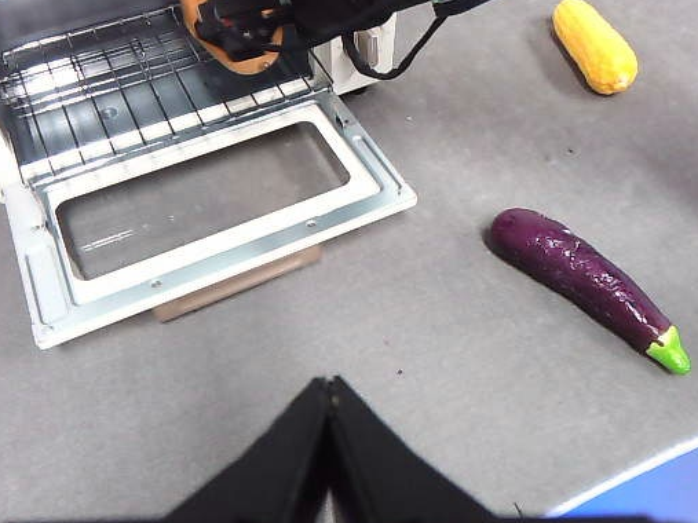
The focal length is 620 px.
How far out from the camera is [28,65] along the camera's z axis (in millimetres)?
573

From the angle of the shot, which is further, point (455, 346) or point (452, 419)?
point (455, 346)

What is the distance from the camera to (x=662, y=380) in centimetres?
44.7

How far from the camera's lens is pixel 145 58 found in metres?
0.584

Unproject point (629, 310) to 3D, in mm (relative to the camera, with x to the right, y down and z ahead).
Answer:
(196, 34, 446)

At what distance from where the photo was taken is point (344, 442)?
0.324 ft

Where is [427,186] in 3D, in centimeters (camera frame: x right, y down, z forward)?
(6.9, -6.6, 55.2)

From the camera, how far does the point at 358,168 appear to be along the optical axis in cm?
50.3

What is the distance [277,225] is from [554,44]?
38.6 cm

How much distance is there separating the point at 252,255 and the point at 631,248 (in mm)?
303

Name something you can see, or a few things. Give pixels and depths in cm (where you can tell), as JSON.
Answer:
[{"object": "oven door", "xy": [208, 208], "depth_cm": 53.5}, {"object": "grey table", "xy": [455, 354], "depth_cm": 45.8}, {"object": "wire rack", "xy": [112, 77]}, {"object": "wooden block", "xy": [237, 288], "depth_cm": 48.6}]

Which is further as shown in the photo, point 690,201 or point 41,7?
point 41,7

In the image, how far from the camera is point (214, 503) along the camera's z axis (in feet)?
0.265

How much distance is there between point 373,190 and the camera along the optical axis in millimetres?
487

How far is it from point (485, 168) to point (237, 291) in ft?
0.810

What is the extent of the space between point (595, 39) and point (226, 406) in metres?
0.484

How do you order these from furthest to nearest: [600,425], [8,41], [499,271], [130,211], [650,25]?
[650,25]
[8,41]
[130,211]
[499,271]
[600,425]

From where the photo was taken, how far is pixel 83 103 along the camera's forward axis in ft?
1.807
